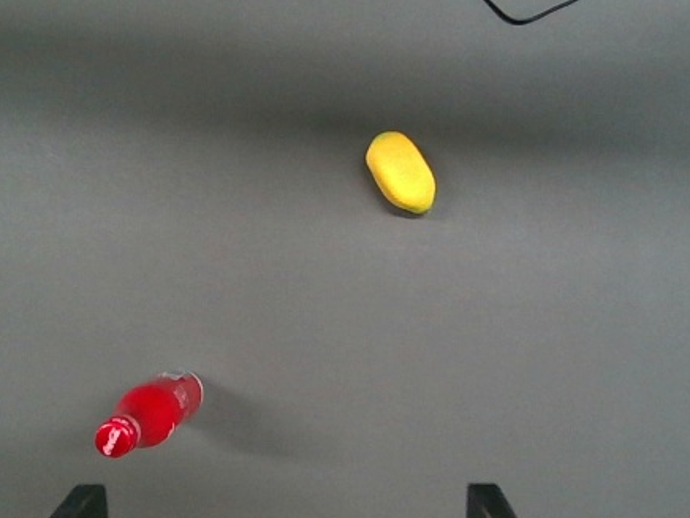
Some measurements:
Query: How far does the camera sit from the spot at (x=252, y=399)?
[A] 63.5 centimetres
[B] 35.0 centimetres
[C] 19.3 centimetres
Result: A
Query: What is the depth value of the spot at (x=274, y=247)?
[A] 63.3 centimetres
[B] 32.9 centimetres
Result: A
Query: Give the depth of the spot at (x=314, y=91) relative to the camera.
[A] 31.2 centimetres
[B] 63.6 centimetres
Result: B
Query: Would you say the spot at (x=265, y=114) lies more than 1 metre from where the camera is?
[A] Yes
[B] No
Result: B
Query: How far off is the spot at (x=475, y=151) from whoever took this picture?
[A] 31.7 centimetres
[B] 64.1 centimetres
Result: B
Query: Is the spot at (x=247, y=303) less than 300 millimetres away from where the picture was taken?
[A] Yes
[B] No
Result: B
